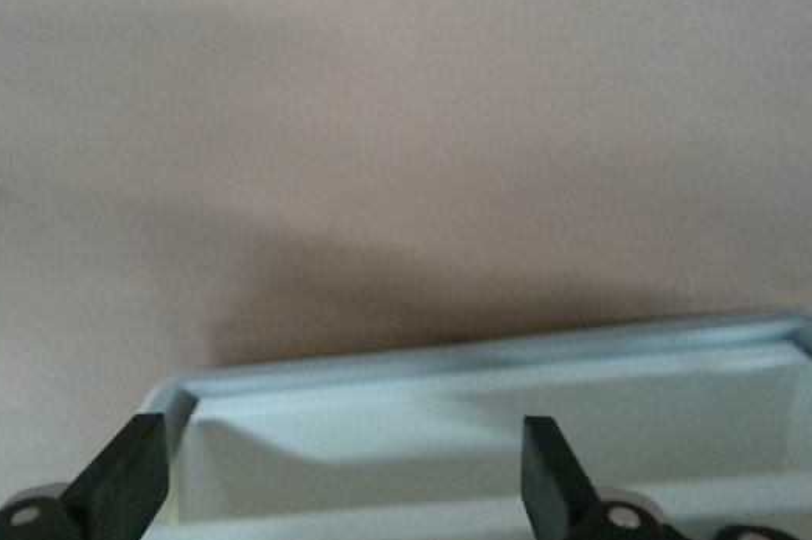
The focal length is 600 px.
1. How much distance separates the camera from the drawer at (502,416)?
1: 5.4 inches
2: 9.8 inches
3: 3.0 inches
2
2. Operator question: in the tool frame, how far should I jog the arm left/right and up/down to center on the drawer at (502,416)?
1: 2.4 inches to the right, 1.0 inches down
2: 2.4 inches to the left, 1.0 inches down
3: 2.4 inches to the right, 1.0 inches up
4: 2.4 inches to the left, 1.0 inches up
1
